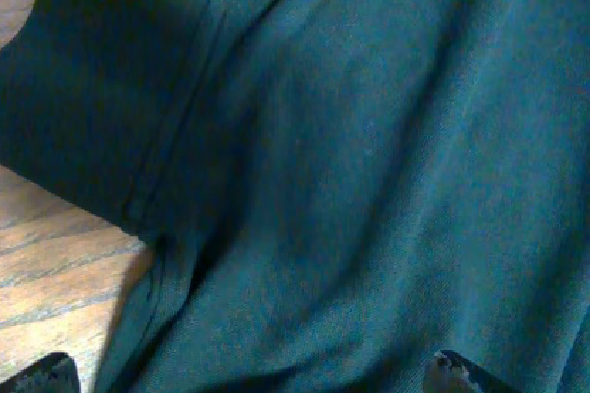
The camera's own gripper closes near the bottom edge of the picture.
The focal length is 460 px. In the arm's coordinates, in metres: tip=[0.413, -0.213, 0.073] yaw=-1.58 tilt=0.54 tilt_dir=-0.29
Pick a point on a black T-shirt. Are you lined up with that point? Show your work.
Black T-shirt: at (387, 139)
Where the gripper would land: (218, 316)
Error right in the image ~ 0.067 m
Error up in the image ~ 0.070 m
Image right, in the arm's axes = (cos(yaw), sin(yaw)) = (cos(-1.58), sin(-1.58)) = (-0.009, -1.000)
Image up, in the arm's axes = (-sin(yaw), cos(yaw)) = (1.000, -0.009)
Move = error right * image right + error up * image up = 0.067 * (-0.009, -1.000) + 0.070 * (1.000, -0.009) = (0.069, -0.068) m
New position = tip + move = (0.413, -0.213) + (0.069, -0.068) = (0.482, -0.281) m
Length of the move = sqrt(0.069**2 + (-0.068)**2) = 0.097 m
Lined up (within 0.02 m)? 0.097 >= 0.02, so no
